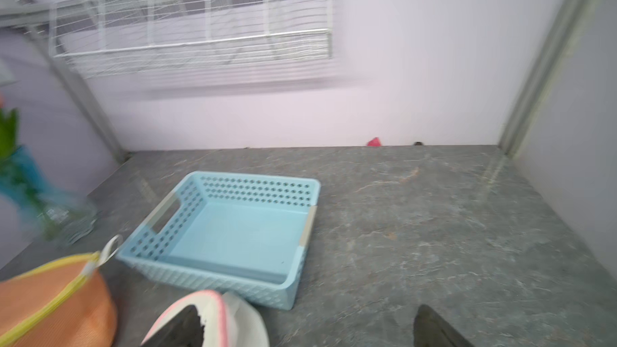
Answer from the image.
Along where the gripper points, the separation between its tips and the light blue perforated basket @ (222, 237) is 31.9 cm.
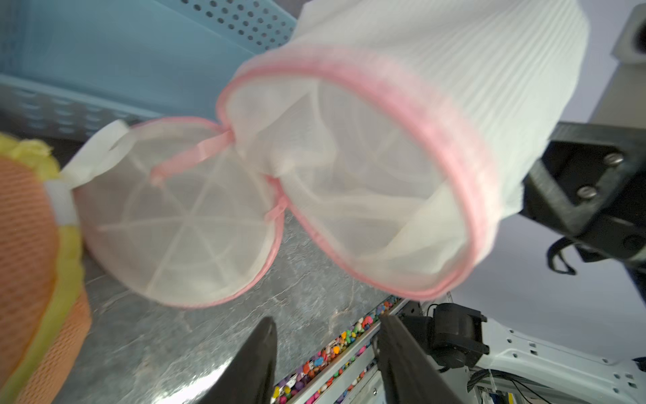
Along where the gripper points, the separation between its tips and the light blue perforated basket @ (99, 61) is 19.8 cm.
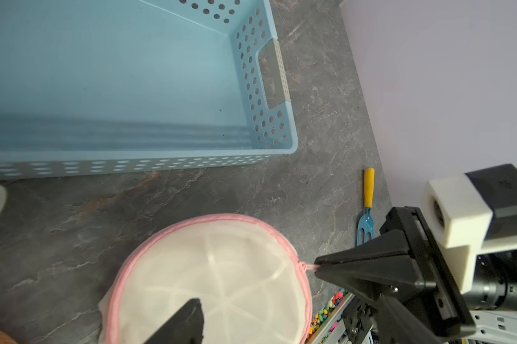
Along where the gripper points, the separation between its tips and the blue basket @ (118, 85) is 18.0 cm.
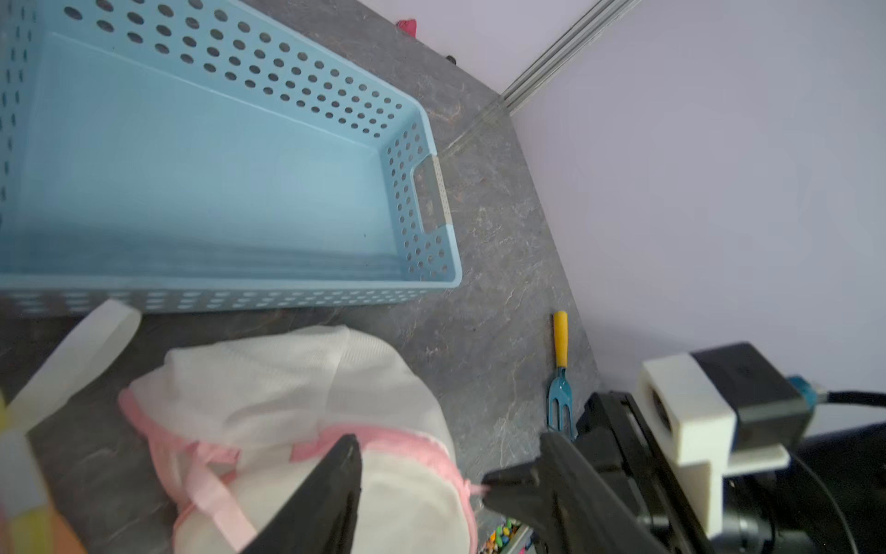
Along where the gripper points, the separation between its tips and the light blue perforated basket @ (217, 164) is 21.1 cm.
